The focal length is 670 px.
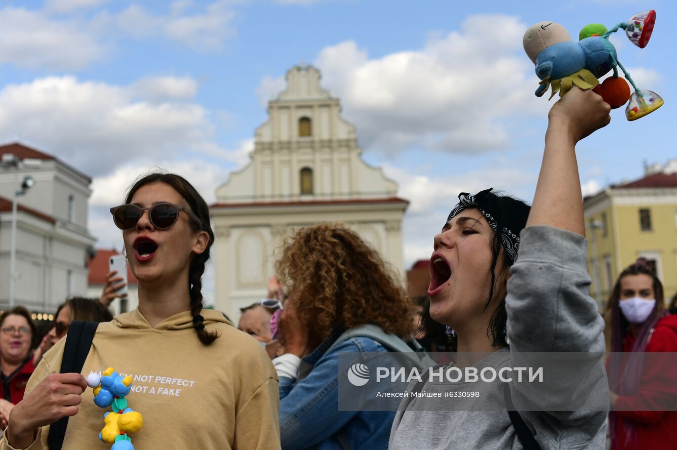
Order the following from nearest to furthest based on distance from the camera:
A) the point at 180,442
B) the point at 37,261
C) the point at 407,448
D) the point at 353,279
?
1. the point at 407,448
2. the point at 180,442
3. the point at 353,279
4. the point at 37,261

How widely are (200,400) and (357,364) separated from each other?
2.92 feet

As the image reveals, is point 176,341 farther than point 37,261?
No

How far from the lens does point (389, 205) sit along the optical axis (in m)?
42.2

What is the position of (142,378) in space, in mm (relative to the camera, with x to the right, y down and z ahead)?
(-585, 458, 1996)

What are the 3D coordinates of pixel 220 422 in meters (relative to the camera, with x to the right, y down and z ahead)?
(-0.35, 0.58, 1.97)

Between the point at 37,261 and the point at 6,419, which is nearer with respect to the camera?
the point at 6,419

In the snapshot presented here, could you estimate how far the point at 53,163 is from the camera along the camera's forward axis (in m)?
44.4

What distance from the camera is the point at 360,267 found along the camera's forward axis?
122 inches

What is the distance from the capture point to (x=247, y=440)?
2.02 metres

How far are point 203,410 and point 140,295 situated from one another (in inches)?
19.1

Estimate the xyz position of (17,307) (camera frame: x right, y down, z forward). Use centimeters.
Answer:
(-237, 61, 497)

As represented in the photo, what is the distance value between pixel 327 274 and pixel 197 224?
865 millimetres

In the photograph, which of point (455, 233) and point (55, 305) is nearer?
point (455, 233)

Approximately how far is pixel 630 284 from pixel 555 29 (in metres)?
3.58

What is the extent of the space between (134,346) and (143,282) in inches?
8.2

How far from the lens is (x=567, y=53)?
130cm

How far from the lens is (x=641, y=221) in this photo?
4842 centimetres

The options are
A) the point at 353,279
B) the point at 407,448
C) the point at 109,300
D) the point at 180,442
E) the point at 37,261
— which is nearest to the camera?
the point at 407,448

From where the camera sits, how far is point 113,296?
4.43 m

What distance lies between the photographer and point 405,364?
274cm

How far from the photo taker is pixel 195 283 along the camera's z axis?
7.58 feet

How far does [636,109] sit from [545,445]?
0.68 metres
